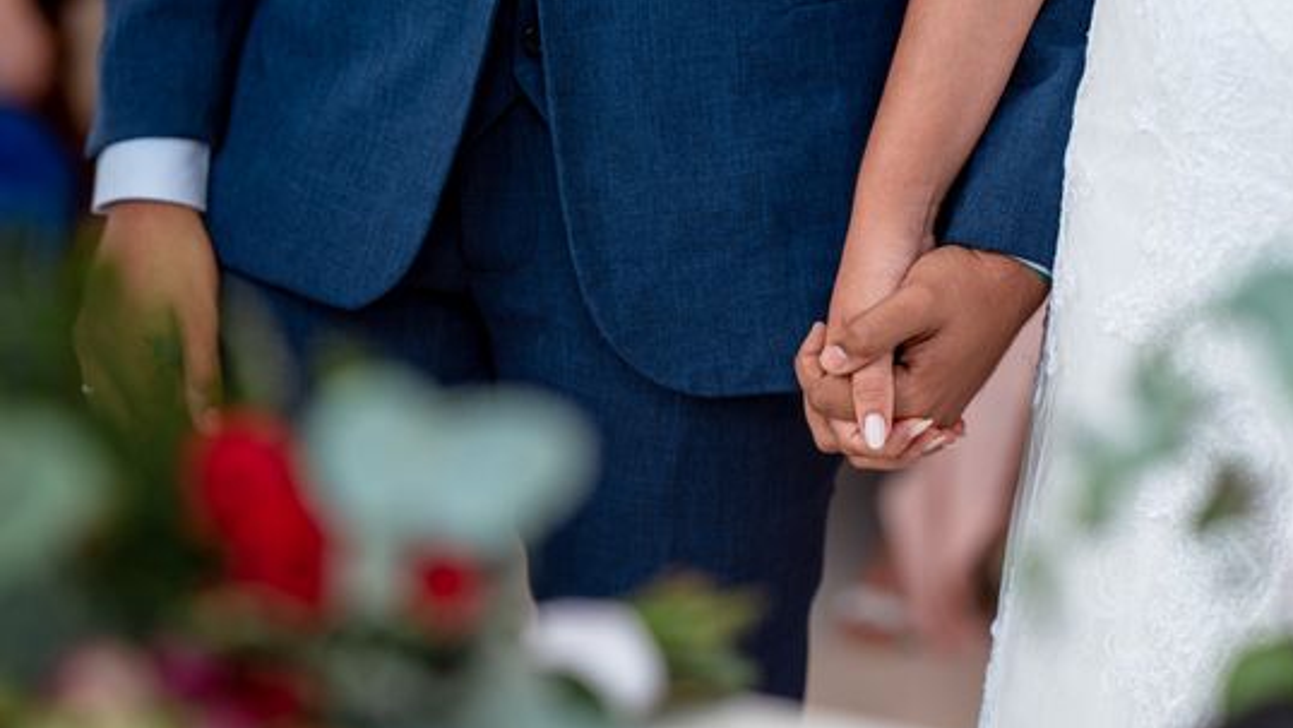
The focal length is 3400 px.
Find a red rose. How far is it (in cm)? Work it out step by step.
Location: (260, 510)
Opposite edges: (222, 424), (308, 606)
Apparent span = √((308 − 222)² + (606 − 424)²) = 201 px
True span ≈ 6.9 cm
Distance = focal length × true span ÷ apparent span = 3400 × 6.9 ÷ 201 = 116.7 cm
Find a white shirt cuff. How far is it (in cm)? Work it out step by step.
Location: (152, 174)
Opposite edges: (97, 176), (207, 169)
Apparent span = √((207 − 97)² + (176 − 169)²) = 110 px
True span ≈ 7.7 cm
Distance = focal length × true span ÷ apparent span = 3400 × 7.7 ÷ 110 = 238.0 cm
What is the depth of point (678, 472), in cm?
225.4
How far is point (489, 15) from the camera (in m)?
2.167
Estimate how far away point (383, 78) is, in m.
2.233
